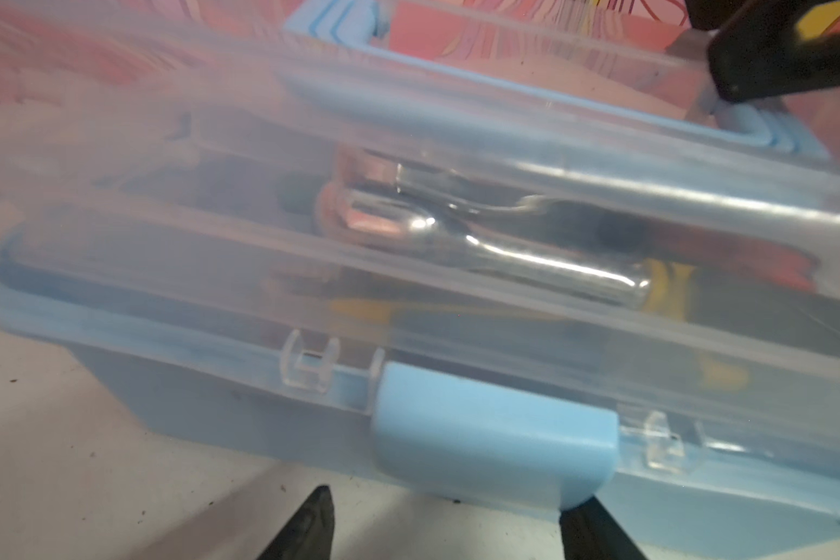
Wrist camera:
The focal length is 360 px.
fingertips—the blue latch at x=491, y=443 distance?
4.0cm
